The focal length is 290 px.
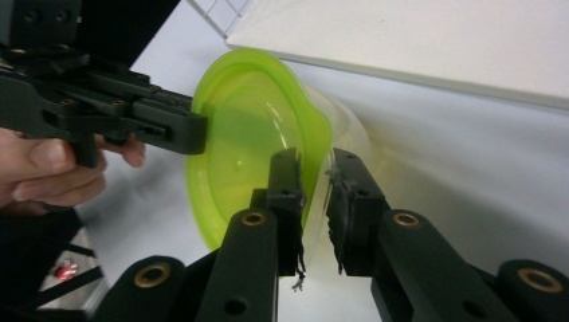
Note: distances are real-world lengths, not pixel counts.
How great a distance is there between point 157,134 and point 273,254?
0.126m

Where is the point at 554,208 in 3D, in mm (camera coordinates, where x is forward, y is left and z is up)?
(121, -113, -20)

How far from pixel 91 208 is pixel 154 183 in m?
0.108

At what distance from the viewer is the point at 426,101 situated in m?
0.172

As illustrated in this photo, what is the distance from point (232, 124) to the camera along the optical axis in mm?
160

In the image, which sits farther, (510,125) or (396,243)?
(510,125)

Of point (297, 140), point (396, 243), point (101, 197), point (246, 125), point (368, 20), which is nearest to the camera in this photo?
point (396, 243)

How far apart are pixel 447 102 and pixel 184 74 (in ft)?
0.951

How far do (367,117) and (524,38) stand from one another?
0.086 m

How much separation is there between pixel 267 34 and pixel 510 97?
0.645 feet

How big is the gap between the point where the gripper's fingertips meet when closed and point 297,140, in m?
0.017

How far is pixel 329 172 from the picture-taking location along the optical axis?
94 mm

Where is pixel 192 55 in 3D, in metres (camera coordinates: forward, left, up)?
(0.360, 0.113, 0.130)

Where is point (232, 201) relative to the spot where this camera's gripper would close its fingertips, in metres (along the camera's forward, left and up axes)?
(0.058, 0.039, -0.018)

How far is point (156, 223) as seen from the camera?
0.257m

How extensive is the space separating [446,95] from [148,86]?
180mm

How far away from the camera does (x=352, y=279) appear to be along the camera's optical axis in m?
0.152

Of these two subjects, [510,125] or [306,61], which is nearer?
[510,125]

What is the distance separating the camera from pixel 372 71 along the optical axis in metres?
0.193

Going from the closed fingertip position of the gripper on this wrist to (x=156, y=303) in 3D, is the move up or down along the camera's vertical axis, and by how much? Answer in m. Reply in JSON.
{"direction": "down", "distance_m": 0.018}

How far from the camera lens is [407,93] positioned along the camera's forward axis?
180 millimetres

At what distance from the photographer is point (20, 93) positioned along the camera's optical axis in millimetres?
144

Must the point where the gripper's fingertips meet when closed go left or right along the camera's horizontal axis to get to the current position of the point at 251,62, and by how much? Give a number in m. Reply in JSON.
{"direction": "left", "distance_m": 0.024}

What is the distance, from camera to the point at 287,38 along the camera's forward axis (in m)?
0.249

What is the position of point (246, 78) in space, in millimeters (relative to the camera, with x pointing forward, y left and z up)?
(146, 19, 41)

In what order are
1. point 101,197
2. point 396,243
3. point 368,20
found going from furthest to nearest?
point 101,197 → point 368,20 → point 396,243

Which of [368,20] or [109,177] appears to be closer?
[368,20]
